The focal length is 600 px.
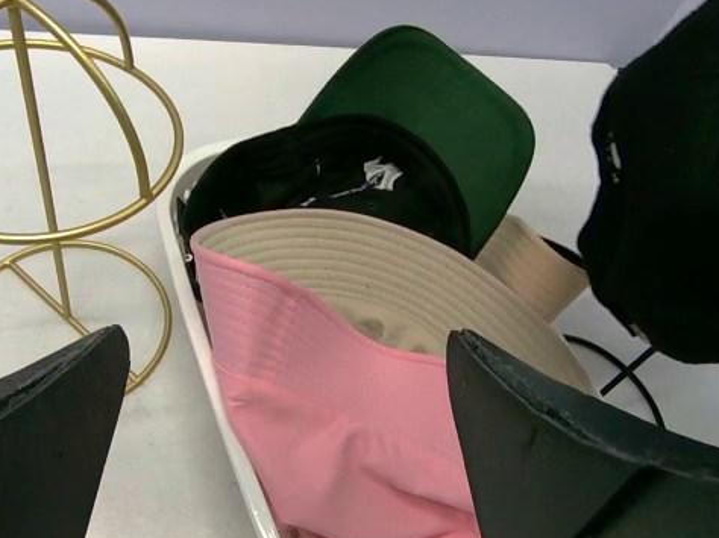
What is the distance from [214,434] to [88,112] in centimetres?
33.4

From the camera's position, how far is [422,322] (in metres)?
0.40

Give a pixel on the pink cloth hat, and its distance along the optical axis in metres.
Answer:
(351,446), 0.326 metres

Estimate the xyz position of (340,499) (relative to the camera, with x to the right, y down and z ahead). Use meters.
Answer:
(-0.010, 0.119, 0.308)

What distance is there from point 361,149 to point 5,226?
0.936 feet

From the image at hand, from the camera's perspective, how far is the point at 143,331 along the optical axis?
0.42m

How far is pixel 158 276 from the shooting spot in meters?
0.46

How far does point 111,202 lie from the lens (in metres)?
0.48

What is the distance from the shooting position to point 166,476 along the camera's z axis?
1.212 feet

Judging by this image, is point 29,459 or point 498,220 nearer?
point 29,459

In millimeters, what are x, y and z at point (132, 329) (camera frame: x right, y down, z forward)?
(-166, 44, 423)

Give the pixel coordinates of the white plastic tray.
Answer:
[263, 523]

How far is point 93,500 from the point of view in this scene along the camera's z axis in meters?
0.12

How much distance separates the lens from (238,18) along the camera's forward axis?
0.66 meters

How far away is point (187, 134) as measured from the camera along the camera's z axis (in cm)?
55.9

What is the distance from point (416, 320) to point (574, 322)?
8.78 inches

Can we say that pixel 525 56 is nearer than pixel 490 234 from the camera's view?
No

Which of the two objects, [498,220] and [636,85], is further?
[498,220]

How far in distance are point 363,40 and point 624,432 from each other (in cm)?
72.0
